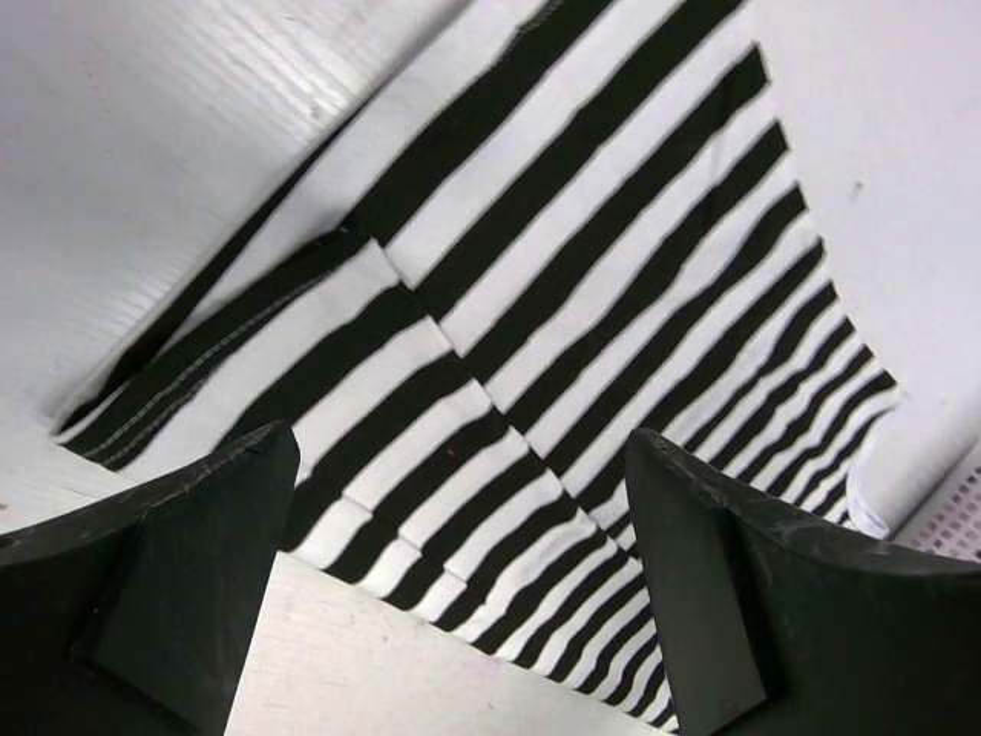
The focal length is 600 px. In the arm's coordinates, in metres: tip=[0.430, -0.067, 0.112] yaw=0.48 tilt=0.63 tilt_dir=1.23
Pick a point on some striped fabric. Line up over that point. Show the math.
Striped fabric: pixel (570, 256)
Going straight down, the gripper lands at: (348, 317)
Gap right in the image: about 0.097 m
Gap up in the image: about 0.010 m
Image right, in the arm's axes = (cos(yaw), sin(yaw)) = (cos(0.48), sin(0.48)) = (0.887, 0.462)
Image up, in the arm's axes = (-sin(yaw), cos(yaw)) = (-0.462, 0.887)
Move = gap right * image right + gap up * image up = 0.097 * (0.887, 0.462) + 0.010 * (-0.462, 0.887) = (0.081, 0.054) m
New position = tip + move = (0.430, -0.067) + (0.081, 0.054) = (0.511, -0.013) m
Length of the move = sqrt(0.081^2 + 0.054^2) = 0.097 m
Lined up to begin with (within 0.02 m)? 0.097 >= 0.02, so no
